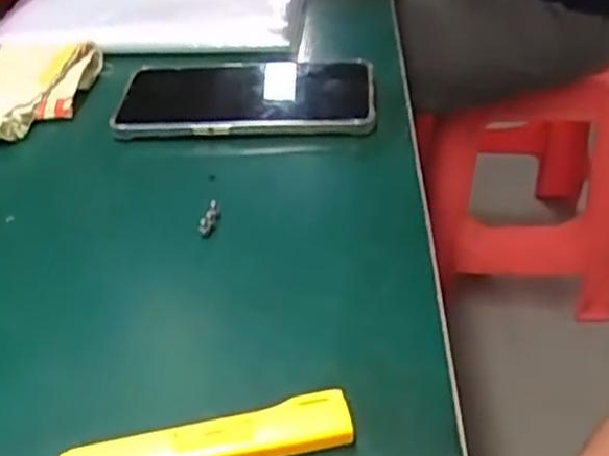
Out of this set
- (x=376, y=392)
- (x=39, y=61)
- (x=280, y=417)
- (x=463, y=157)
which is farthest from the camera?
(x=463, y=157)

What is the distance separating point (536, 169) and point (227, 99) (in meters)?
1.155

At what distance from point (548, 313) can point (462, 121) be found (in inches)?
17.53

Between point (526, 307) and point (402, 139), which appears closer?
point (402, 139)

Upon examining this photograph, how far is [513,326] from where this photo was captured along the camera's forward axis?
1.306 metres

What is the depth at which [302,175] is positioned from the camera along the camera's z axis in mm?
438

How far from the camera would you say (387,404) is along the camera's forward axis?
318 mm

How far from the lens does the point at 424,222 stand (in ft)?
1.278

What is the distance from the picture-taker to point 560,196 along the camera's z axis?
162.1cm

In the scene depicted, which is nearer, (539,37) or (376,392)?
(376,392)

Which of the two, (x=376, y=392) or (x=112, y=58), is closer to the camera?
(x=376, y=392)

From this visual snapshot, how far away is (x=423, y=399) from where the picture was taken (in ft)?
1.036

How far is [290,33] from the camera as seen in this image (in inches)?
21.98

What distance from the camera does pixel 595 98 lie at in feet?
3.648

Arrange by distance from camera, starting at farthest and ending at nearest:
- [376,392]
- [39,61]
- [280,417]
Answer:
[39,61], [376,392], [280,417]

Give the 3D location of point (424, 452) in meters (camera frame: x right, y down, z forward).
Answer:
(0.046, 0.087, 0.296)

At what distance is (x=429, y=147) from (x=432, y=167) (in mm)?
40

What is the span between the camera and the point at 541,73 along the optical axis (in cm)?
108.2

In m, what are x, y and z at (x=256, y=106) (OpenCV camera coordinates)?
(-0.036, -0.090, 0.547)

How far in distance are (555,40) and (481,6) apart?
4.49 inches

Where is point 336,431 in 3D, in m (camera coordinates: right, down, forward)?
(0.012, 0.078, 0.289)

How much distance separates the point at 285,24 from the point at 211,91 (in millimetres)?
80

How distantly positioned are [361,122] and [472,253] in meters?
0.845
